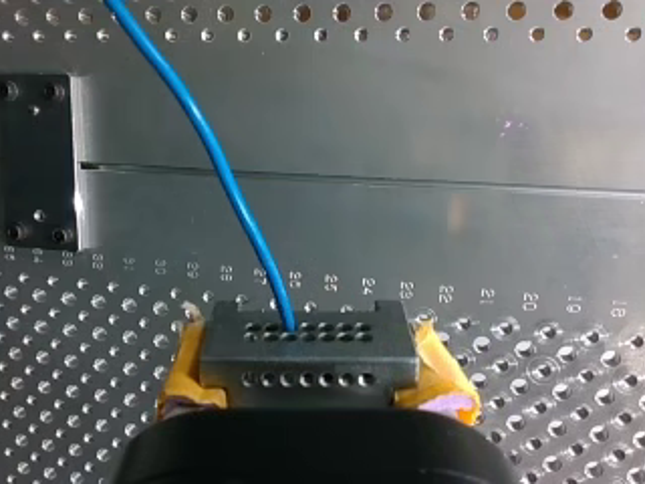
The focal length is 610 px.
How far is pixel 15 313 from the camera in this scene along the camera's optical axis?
1.217 feet

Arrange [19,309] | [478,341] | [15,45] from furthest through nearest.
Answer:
1. [19,309]
2. [15,45]
3. [478,341]

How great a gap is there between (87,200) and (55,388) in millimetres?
124

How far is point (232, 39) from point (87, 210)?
0.424ft

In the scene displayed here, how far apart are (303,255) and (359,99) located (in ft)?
0.280

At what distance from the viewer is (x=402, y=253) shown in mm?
314

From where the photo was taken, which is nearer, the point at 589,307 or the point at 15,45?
the point at 589,307

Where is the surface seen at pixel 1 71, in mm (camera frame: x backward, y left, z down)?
(-343, 183, -97)

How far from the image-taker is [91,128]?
0.338 m

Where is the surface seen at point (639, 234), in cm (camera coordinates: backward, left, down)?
(-28.9, -14.7, -0.3)

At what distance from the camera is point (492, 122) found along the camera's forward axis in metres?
0.294

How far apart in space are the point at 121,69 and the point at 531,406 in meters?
0.279

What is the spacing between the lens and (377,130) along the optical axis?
0.306 meters

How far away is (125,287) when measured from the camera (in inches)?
13.83

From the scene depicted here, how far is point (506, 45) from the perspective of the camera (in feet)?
0.941

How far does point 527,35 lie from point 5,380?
0.362 meters

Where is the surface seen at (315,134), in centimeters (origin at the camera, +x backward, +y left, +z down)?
(-31.3, 0.4, -5.5)

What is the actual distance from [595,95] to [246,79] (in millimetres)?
166

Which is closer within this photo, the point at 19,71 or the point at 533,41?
the point at 533,41

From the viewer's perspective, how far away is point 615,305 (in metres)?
0.297

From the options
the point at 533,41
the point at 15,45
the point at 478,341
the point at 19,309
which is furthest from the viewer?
the point at 19,309

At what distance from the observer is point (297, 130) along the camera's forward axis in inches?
12.36
